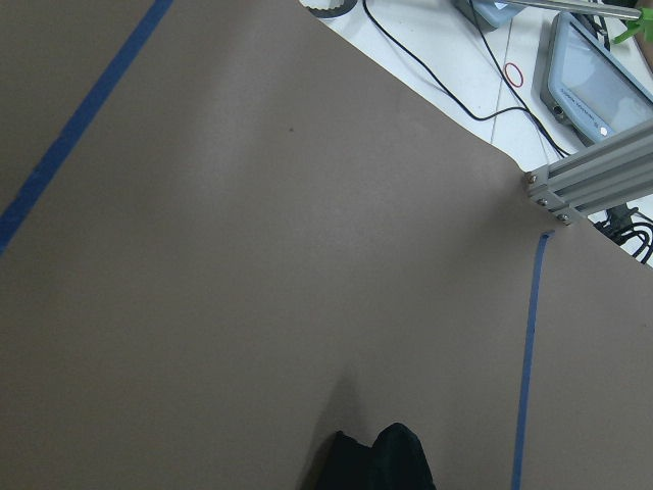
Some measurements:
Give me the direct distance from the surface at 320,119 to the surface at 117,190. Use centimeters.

approx. 16.7 cm

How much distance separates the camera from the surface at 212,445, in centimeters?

approx. 27.4 cm

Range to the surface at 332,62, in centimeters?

approx. 40.1 cm

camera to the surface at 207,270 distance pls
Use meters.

approx. 0.300 m

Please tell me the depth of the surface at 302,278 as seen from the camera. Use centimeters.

approx. 33.3 cm

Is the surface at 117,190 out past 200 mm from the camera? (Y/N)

Y

